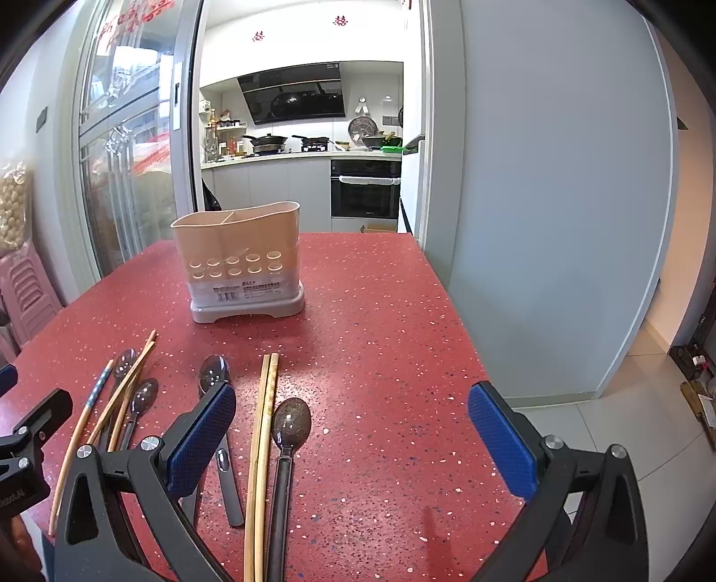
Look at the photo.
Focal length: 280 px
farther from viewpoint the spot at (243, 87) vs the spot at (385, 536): spot at (243, 87)
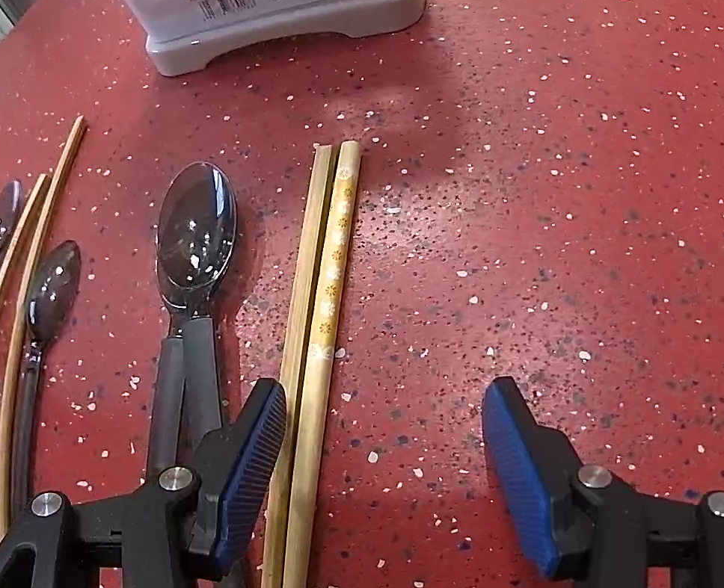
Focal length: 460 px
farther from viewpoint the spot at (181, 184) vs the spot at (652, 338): spot at (181, 184)
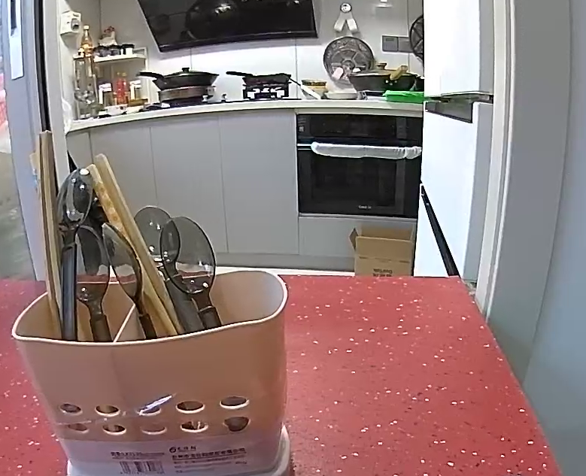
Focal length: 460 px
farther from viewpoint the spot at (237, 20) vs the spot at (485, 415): spot at (237, 20)
